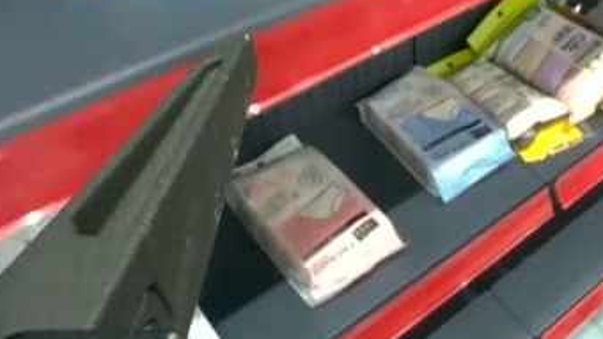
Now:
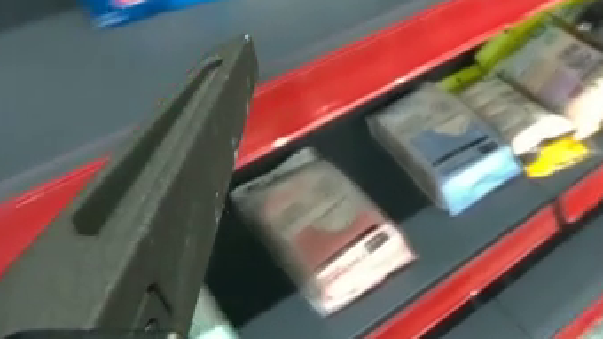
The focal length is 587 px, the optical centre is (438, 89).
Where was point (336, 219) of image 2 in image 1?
[322, 206]
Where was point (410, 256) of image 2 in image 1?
[400, 244]
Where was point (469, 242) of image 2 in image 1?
[462, 228]
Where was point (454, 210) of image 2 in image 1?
[446, 196]
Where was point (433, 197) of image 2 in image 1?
[425, 183]
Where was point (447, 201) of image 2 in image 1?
[439, 187]
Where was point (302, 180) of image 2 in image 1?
[287, 167]
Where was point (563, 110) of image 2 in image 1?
[557, 93]
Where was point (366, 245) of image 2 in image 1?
[354, 233]
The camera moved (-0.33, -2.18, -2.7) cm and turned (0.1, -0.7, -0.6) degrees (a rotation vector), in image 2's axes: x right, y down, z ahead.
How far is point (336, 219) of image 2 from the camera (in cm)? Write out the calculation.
In image 1: (322, 206)
Lens distortion: small
Corrected for the turn = (322, 206) rotated by (-0.1, 0.7, 0.6) degrees = (328, 206)
Parallax in y = 206 - 219 = -13 px
Pixels from centre = 206 - 89 = 117 px
Depth = (focal length * move down - pixels from centre * move ahead) / parallax = (587 * (-2.18) - 117 * (-2.7)) / (-13) = (-1279.66 - (-315.9)) / (-13) = -963.76 / (-13) = 74.1 cm
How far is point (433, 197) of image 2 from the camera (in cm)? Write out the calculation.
In image 1: (425, 183)
Lens distortion: small
Corrected for the turn = (425, 183) rotated by (-0.1, 0.7, 0.6) degrees = (431, 184)
Parallax in y = 184 - 197 = -13 px
Pixels from centre = 184 - 89 = 95 px
Depth = (focal length * move down - pixels from centre * move ahead) / parallax = (587 * (-2.18) - 95 * (-2.7)) / (-13) = (-1279.66 - (-256.5)) / (-13) = -1023.16 / (-13) = 78.7 cm
